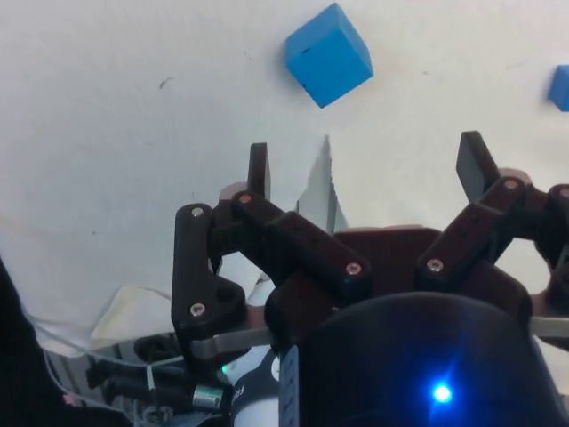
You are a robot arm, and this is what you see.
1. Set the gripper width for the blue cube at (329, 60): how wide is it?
About 5.9 centimetres.
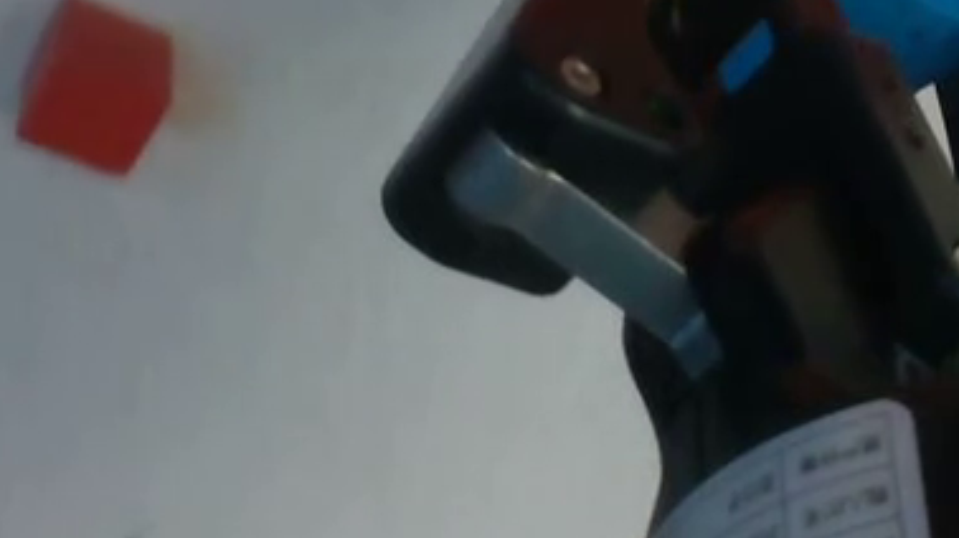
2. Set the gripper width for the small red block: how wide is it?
About 3.4 centimetres.
